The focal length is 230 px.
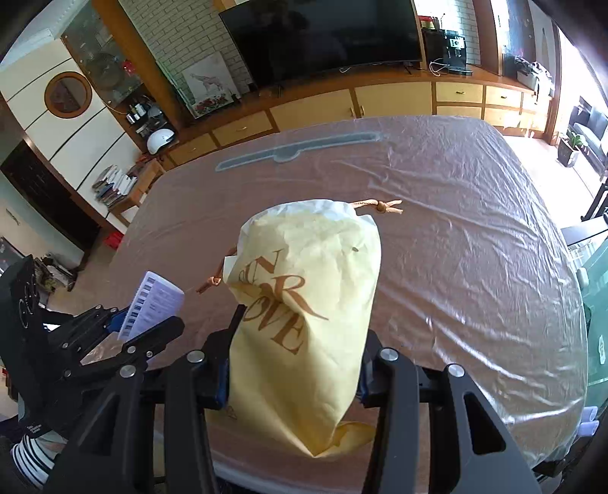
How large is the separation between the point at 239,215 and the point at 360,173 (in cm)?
15.3

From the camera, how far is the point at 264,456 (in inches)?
5.12

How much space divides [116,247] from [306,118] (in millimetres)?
2023

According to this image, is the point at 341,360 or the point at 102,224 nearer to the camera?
the point at 341,360

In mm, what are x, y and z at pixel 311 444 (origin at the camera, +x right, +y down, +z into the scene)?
(6, 67, 63)

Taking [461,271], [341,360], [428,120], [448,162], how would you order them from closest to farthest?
[341,360] → [461,271] → [448,162] → [428,120]

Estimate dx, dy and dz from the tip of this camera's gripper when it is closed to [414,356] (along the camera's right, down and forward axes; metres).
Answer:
(0.085, 0.035, 0.010)

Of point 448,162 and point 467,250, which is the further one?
point 448,162

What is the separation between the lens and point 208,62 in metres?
1.365

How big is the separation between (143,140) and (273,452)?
8.367ft

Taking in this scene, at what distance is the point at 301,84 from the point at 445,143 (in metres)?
1.574

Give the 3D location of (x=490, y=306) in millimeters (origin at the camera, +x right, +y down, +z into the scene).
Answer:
(155, 39, 132)

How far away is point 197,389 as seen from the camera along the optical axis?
2.48 inches

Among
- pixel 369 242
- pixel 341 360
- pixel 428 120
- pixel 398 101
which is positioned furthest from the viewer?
pixel 398 101

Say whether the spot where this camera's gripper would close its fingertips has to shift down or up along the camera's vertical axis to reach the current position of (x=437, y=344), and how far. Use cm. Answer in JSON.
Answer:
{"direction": "down", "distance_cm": 2.7}

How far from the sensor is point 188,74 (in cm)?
142.5

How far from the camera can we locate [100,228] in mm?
2529

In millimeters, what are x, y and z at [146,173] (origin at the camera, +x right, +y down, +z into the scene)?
(-1192, -676, 1548)

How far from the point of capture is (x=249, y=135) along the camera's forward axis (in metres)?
1.535

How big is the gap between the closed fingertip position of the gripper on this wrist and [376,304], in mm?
75

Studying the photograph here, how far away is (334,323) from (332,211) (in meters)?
0.055

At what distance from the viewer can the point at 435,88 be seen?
1046mm

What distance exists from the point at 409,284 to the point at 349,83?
4.987 ft

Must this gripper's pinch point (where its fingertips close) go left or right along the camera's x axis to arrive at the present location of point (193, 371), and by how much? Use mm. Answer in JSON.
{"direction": "left", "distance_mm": 34}

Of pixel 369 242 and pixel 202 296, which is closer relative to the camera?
pixel 369 242

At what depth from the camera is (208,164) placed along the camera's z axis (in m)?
0.398

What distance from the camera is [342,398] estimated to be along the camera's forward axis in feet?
0.214
